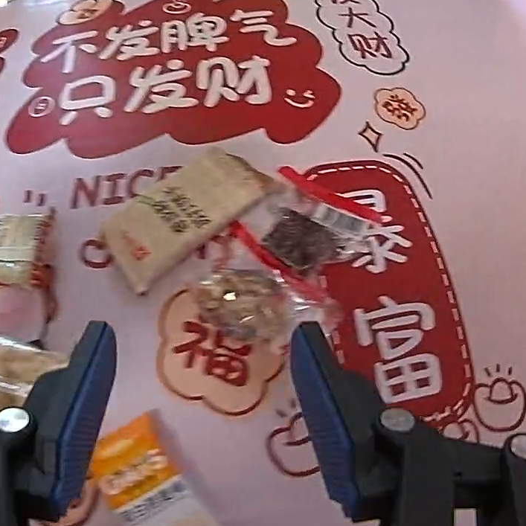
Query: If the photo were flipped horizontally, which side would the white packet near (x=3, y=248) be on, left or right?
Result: right
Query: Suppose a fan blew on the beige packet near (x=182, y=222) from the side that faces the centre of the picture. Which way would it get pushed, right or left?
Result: left
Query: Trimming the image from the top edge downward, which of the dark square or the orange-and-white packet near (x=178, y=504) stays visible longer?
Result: the orange-and-white packet
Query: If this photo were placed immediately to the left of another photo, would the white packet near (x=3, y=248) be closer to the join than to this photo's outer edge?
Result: no
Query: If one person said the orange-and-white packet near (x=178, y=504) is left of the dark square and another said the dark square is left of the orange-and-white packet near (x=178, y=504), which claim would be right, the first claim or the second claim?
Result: the first claim
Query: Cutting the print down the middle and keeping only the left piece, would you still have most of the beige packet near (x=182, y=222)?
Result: yes
